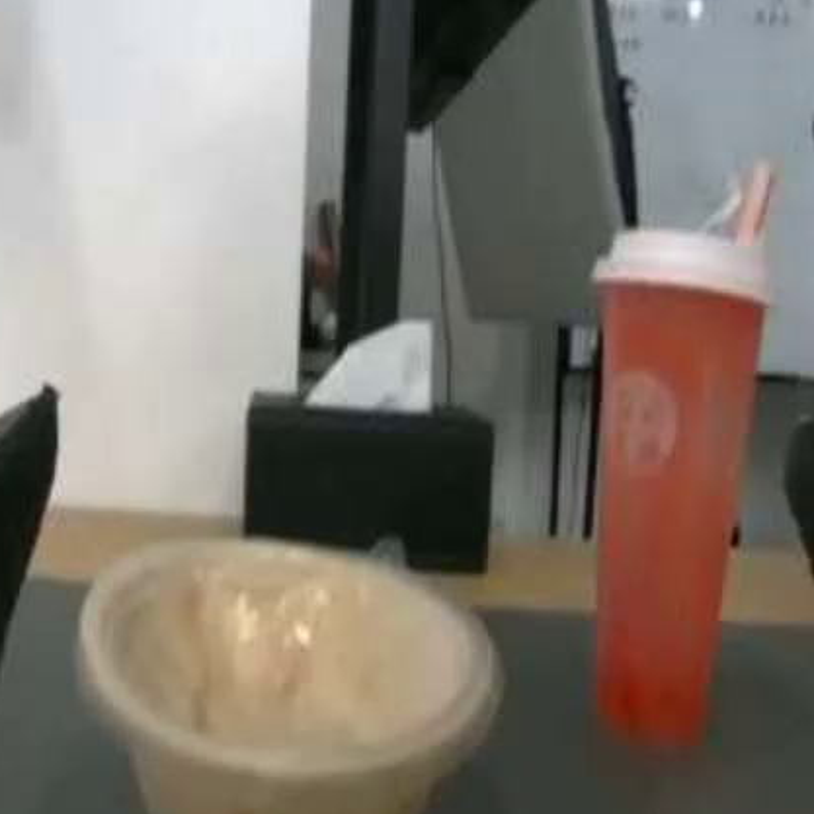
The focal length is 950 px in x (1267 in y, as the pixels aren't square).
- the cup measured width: 2.6 inches.
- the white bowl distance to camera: 16.4 inches.
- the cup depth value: 17.2 inches.
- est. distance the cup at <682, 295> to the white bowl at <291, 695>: 8.9 inches.
